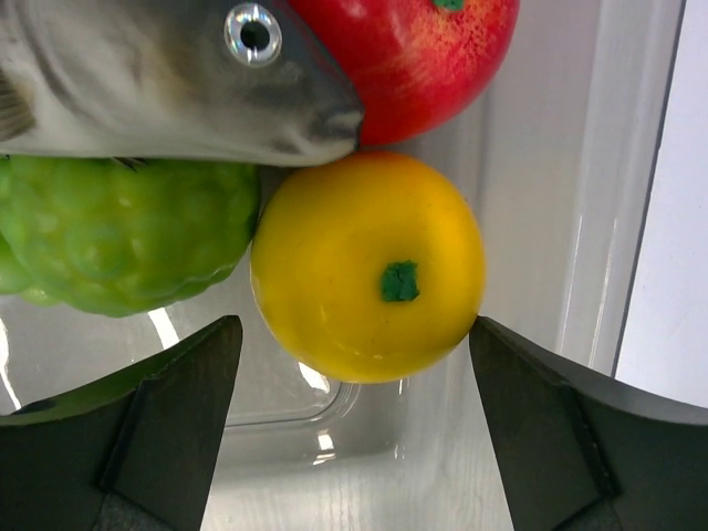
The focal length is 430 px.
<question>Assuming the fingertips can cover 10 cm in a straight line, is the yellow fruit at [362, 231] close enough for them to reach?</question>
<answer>yes</answer>
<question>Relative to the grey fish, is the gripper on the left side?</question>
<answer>no</answer>
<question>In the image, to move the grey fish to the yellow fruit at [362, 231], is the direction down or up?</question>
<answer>down</answer>
